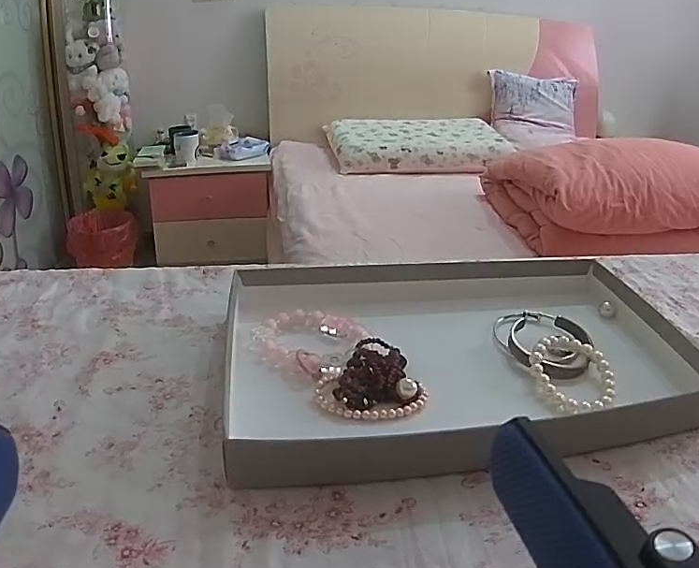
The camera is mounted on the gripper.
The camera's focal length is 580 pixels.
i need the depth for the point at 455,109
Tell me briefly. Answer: 2.33 m, roughly.
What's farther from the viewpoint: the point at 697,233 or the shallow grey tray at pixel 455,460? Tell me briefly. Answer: It's the point at 697,233.
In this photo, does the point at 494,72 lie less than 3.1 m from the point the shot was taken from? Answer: yes
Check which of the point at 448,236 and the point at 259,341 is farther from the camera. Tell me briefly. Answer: The point at 448,236 is further.
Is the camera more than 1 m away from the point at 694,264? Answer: no
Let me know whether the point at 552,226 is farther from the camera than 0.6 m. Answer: yes
